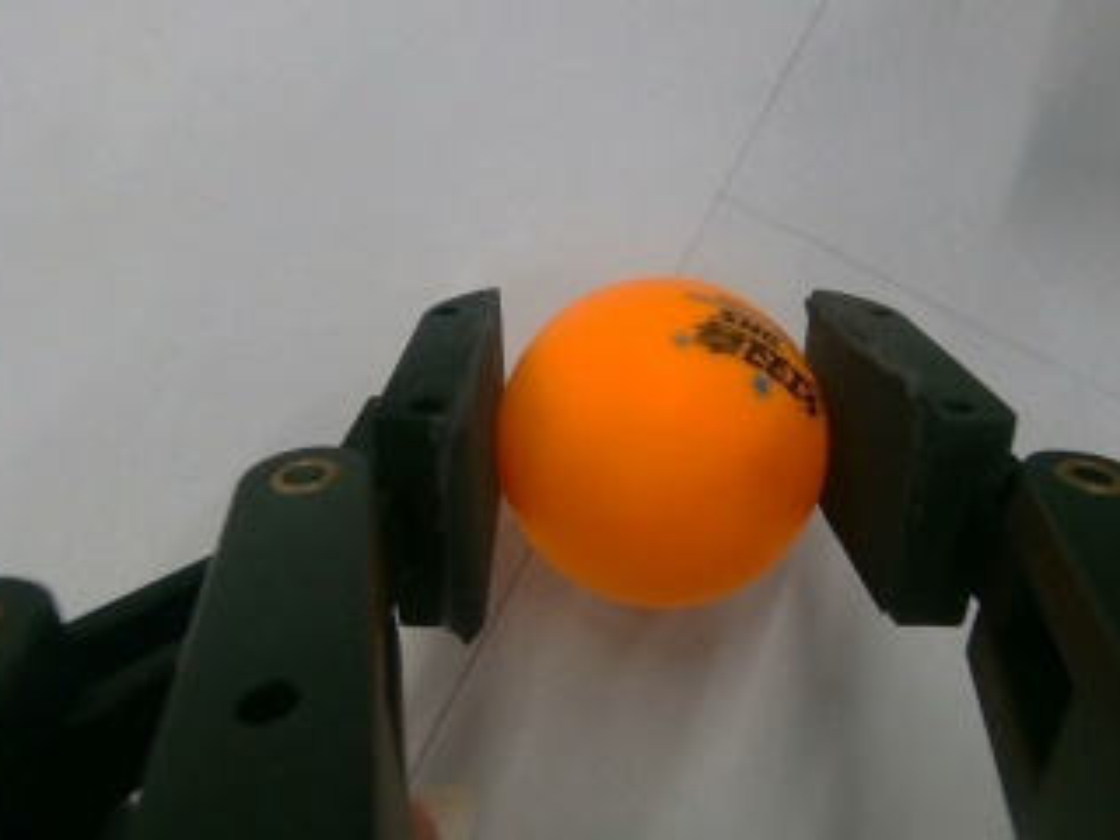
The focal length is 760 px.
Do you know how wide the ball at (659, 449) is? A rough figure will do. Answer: about 4 centimetres
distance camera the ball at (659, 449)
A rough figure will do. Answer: about 8 centimetres
